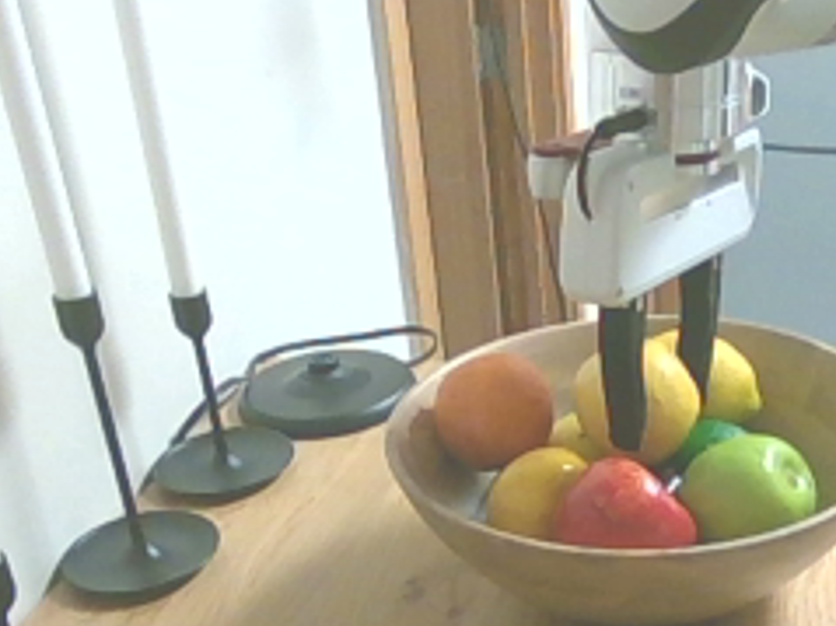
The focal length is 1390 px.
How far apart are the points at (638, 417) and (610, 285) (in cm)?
10.4
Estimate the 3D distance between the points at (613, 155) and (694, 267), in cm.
14.3
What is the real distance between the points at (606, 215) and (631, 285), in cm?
4.5
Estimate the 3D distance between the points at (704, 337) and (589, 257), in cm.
16.2
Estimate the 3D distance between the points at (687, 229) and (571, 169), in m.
0.098
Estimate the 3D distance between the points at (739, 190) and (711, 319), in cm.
8.1
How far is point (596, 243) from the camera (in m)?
0.727
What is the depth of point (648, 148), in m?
0.751
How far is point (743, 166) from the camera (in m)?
0.854
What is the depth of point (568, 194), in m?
0.730
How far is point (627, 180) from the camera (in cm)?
72.3
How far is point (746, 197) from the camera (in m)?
0.868
